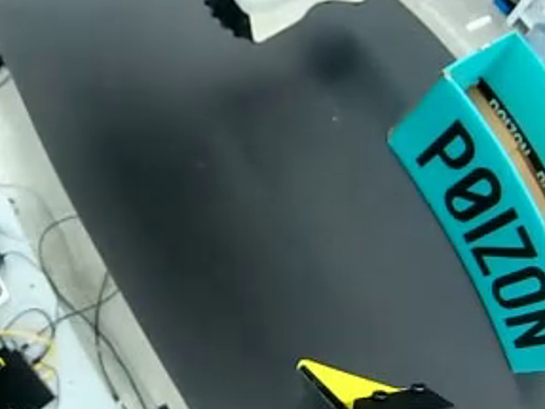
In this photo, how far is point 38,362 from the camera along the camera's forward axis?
0.870 metres

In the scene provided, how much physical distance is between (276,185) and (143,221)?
0.164 meters

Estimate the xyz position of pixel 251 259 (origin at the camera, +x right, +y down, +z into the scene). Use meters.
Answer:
(-0.023, 0.061, 0.449)

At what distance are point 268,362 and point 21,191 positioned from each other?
1.098 m

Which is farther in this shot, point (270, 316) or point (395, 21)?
point (395, 21)

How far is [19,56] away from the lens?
474 mm

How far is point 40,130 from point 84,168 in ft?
0.283

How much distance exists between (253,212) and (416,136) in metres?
0.242

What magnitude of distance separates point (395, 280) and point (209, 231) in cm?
24.2

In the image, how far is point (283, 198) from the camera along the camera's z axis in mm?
486

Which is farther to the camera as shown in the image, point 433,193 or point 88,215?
point 433,193

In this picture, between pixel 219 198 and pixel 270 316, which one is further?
pixel 219 198

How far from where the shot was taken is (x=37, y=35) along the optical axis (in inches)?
19.40

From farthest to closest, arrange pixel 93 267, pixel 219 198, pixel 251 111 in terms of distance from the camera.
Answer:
1. pixel 93 267
2. pixel 251 111
3. pixel 219 198

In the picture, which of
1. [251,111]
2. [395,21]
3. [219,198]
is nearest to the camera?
[219,198]

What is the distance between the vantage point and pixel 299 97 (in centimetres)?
54.9

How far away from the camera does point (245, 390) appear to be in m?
0.398

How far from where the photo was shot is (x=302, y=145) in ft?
1.710

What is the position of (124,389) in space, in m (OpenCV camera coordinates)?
(-0.398, 0.530, 1.005)

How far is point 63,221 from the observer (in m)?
1.117

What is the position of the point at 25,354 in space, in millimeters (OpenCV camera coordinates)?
(-633, 404, 863)

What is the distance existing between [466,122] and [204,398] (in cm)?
42.2

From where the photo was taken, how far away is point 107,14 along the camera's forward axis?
53.4 cm
